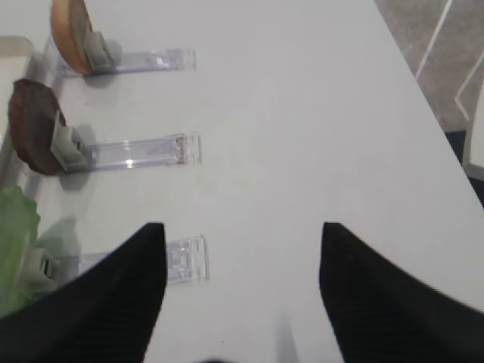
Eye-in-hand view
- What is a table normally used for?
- A table is used for holding things at a convenient height while people work or eat.
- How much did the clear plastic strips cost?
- Can't tell from the photo.
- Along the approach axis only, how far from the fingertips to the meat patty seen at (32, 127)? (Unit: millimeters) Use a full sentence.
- In the pointing direction, the distance still to close between the jaws and the meat patty seen at (32, 127) is 201 millimeters.
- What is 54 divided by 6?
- 54 divided by 6 is 9.
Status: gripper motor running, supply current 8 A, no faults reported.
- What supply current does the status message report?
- 8 A
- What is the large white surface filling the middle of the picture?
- A white tabletop.
